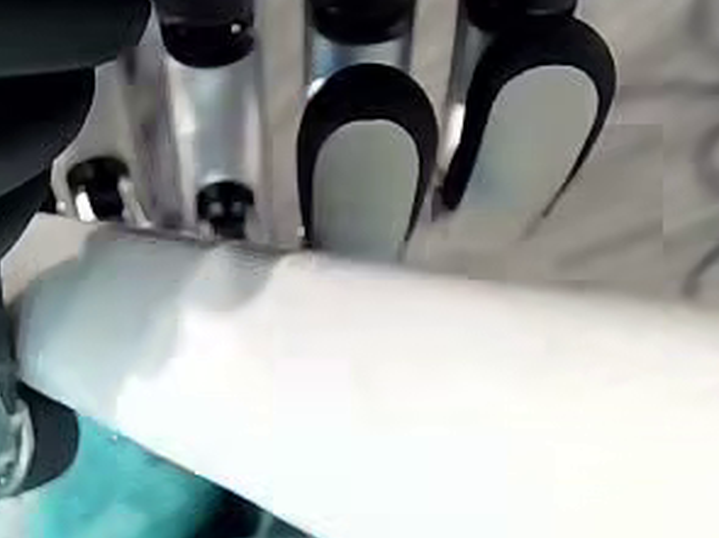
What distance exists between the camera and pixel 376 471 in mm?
66

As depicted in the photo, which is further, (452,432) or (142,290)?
(142,290)

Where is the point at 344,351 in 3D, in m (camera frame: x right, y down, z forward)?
(-0.002, 0.008, 0.072)

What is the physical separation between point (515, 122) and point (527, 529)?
0.068 meters

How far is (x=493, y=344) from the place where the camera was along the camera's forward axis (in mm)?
64

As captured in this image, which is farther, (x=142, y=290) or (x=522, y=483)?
(x=142, y=290)

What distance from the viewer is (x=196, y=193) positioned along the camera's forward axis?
0.103m

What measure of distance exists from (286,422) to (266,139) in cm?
4.3

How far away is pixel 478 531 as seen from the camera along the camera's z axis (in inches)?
2.32

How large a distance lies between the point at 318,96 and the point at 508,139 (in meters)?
0.033

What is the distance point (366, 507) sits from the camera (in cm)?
6.6

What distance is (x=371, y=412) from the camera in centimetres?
6.8

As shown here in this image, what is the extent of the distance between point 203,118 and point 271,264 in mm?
27

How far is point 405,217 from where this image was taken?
3.98 inches

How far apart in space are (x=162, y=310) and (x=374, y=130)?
1.30 inches

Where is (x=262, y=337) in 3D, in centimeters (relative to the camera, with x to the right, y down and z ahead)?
(-1.0, 0.7, 7.7)

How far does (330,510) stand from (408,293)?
2.2 cm

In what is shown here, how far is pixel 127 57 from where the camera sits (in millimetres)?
82

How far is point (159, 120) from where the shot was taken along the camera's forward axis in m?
0.098

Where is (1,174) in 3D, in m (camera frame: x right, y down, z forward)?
(-0.029, -0.008, 0.058)

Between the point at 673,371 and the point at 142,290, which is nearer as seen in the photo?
the point at 673,371
